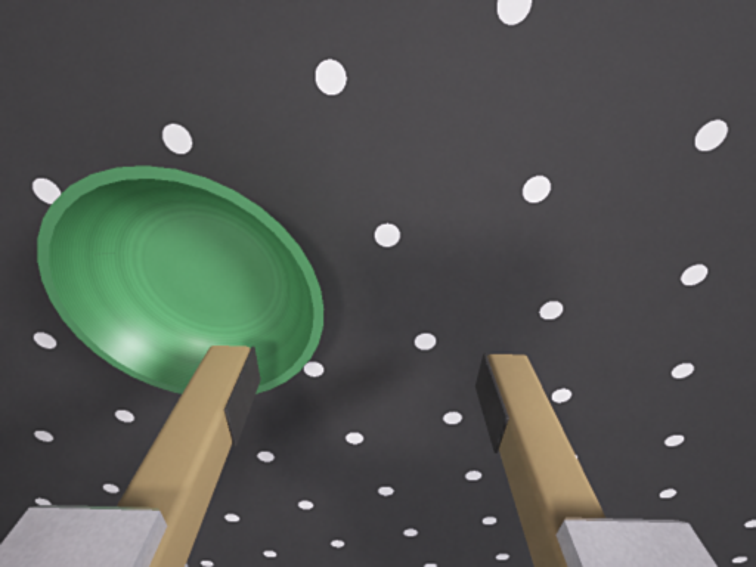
fingers to the spot at pixel <699, 300> forward along the gripper's axis:
1 inch
the spot at pixel <634, 132> along-axis offset from the fingertips:
1 inch
lateral correction for the spot at pixel <699, 300>:
right by 5 inches
fingertip-to-bowl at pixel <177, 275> distance:
3 inches
end effector to the spot at pixel <423, 229> axial:
1 inch
planar gripper move to the spot at pixel <634, 132>:
right by 3 inches and up by 3 inches
the spot at pixel <423, 229> horizontal side vs hand:
right
